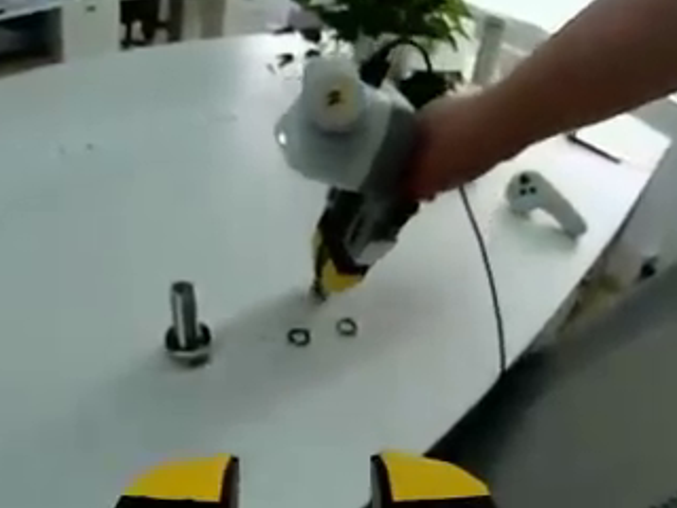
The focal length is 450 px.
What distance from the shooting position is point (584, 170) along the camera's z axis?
2.735ft

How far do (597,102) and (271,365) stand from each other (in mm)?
296

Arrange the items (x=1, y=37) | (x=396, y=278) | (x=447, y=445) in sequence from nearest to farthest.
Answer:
(x=447, y=445) < (x=396, y=278) < (x=1, y=37)

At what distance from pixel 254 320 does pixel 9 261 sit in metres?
0.268

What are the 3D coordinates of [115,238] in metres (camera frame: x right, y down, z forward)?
(-0.231, -0.017, 0.425)

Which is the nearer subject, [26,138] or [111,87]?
[26,138]

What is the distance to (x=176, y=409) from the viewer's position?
290 millimetres

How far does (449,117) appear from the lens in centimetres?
27.4

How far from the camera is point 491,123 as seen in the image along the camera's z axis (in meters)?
0.262

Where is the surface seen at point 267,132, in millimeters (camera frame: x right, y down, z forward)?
(-110, -194, 689)

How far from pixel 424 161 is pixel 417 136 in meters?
0.017

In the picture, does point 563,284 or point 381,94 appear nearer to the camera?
point 381,94

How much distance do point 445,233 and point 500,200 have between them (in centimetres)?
16.2

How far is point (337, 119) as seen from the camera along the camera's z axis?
0.786ft

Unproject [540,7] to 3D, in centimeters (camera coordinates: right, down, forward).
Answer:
(121.0, -142.6, 214.7)

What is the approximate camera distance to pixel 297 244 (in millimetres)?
465

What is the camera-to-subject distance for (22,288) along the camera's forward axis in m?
0.344

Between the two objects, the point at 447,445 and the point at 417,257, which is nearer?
the point at 447,445

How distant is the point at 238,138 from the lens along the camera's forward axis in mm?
650

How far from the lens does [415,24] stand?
0.907 meters

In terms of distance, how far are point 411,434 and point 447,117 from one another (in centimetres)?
22.2

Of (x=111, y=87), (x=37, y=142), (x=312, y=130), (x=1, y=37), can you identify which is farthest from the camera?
(x=1, y=37)

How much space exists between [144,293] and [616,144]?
125.9 cm
